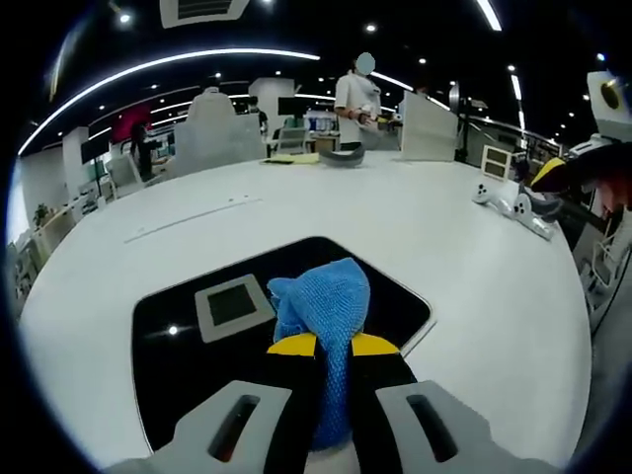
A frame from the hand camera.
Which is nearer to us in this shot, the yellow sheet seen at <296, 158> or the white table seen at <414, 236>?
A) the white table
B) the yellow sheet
A
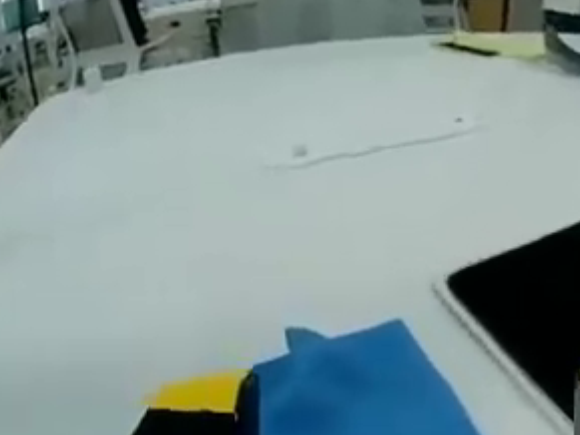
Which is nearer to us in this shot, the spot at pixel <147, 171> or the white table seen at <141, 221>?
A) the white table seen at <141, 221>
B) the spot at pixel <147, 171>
A
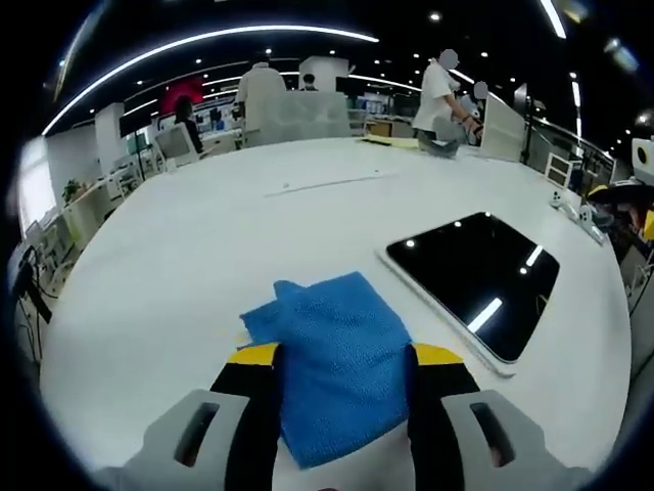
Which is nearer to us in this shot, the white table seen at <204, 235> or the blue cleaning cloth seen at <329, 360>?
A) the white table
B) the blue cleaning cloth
B
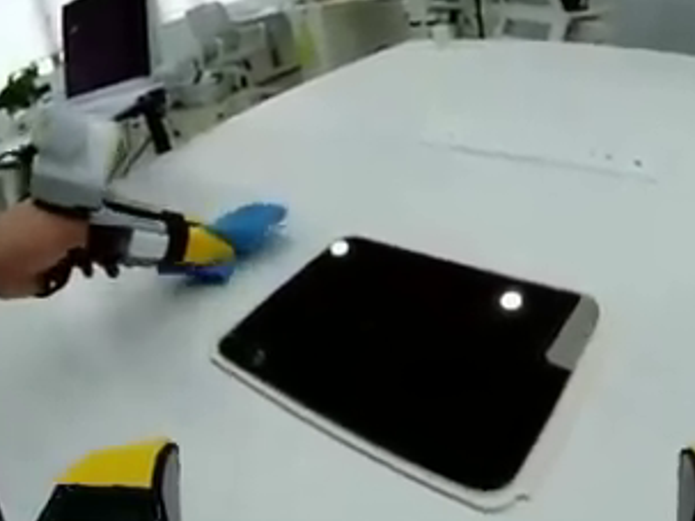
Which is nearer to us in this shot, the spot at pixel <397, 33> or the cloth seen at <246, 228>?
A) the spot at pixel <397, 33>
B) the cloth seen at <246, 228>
B
